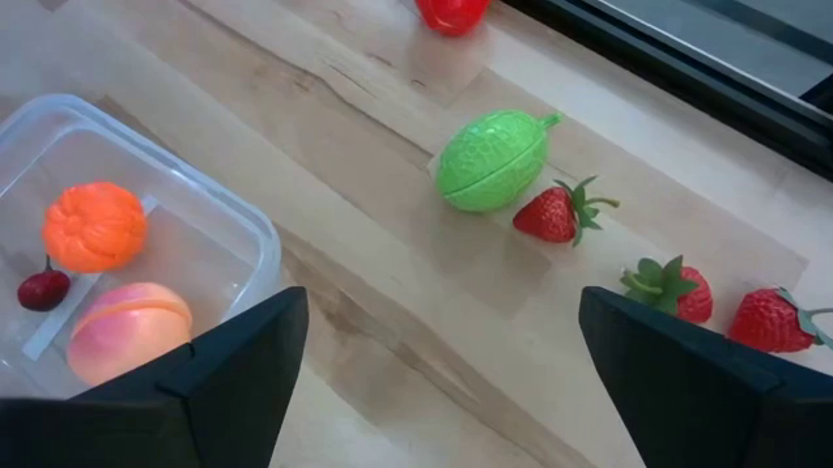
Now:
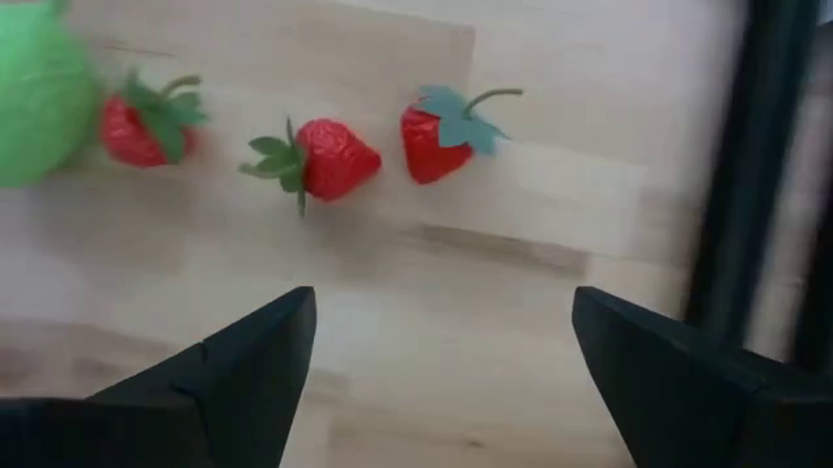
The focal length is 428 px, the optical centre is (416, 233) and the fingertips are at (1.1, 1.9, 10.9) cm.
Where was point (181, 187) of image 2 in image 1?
[544, 262]
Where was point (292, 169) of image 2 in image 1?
[659, 290]
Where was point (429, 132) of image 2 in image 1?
[785, 315]
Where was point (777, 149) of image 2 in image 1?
out of view
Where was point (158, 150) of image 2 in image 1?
[571, 232]
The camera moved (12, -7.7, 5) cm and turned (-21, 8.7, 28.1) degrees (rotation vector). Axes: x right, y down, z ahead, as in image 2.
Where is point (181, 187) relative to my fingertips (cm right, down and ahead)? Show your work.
Match in image 1: (544, 262)
Lens distortion: small
Corrected for the turn = (544, 262) rotated by (21, -8.7, -28.1) degrees = (443, 57)
Disparity in x = 443 - 181 = 262 px
Pixels from centre = 443 - 416 = 27 px
Depth = (focal length · move right - pixels from centre · move ahead) / disparity = (428 · 12 - 27 · 5) / 262 = (5136 - 135) / 262 = 5001 / 262 = 19.1 cm
Right of the camera = (x - centre x) · depth / focal length = (181 - 416) · 19.1 / 428 = -10.5 cm
Down from the camera = (y - centre y) · depth / focal length = (187 - 233) · 19.1 / 428 = -2.1 cm
From the fingertips = (right, down, depth) - fingertips = (-10.5, -2.1, 19.1) - (1.1, 1.9, 10.9) = (-11.6, -4.0, 8.2) cm
Between the fingers? no
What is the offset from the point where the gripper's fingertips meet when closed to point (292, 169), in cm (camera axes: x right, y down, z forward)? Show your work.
Match in image 1: (659, 290)
Lens distortion: small
Corrected for the turn = (659, 290) rotated by (21, -8.7, -28.1) degrees = (554, 32)
Disparity in x = 554 - 292 = 262 px
Pixels from centre = 554 - 416 = 138 px
Depth = (focal length · move right - pixels from centre · move ahead) / disparity = (428 · 12 - 138 · 5) / 262 = (5136 - 690) / 262 = 4446 / 262 = 17.0 cm
Right of the camera = (x - centre x) · depth / focal length = (292 - 416) · 17.0 / 428 = -4.9 cm
Down from the camera = (y - centre y) · depth / focal length = (169 - 233) · 17.0 / 428 = -2.5 cm
From the fingertips = (right, down, depth) - fingertips = (-4.9, -2.5, 17.0) - (1.1, 1.9, 10.9) = (-6.0, -4.4, 6.1) cm
Between the fingers? no
